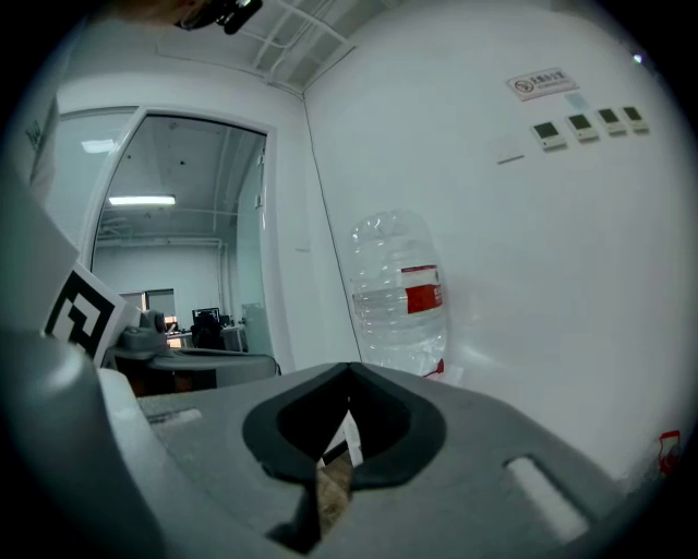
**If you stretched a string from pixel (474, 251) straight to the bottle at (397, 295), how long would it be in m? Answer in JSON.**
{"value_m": 0.296}

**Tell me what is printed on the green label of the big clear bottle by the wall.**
The label is red and white, not green.

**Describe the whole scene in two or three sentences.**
A fisheye view looks over a grey and black gripper towards the corner of a white-walled room. A large clear plastic bottle with a red and white label stands by the wall, below a sign and a row of small wall-mounted panels. On the left, a glazed doorway or window shows another room with a ceiling light and a desk area.

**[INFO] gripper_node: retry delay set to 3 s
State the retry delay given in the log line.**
The retry delay is 3 s.

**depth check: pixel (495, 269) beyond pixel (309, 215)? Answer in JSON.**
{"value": false}

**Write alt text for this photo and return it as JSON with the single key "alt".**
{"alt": "Fisheye view from a gripper of a large clear plastic bottle against a white wall, with an office area visible through an opening on the left"}

